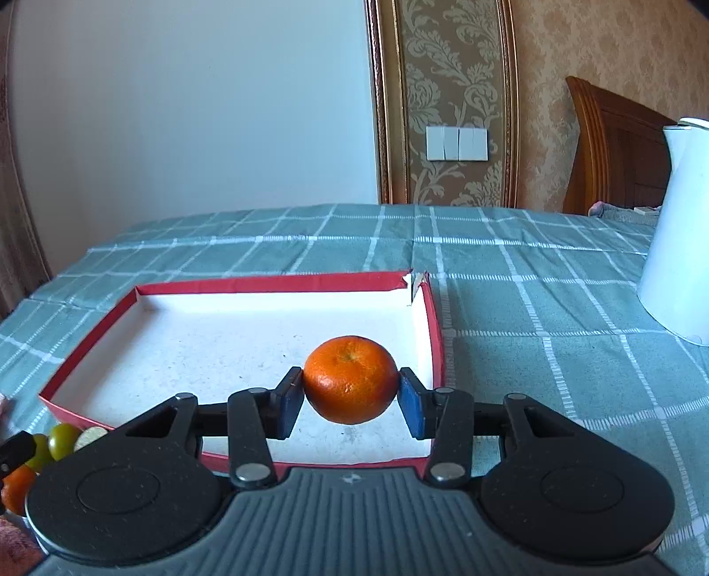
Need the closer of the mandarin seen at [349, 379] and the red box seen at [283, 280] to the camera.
The mandarin.
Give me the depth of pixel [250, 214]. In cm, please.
64.1 cm.
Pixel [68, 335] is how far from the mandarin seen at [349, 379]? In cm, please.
42.0 cm.
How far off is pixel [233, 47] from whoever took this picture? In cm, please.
64.9 cm.
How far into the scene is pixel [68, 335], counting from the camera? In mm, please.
315 mm.
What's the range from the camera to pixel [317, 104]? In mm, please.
740 mm.
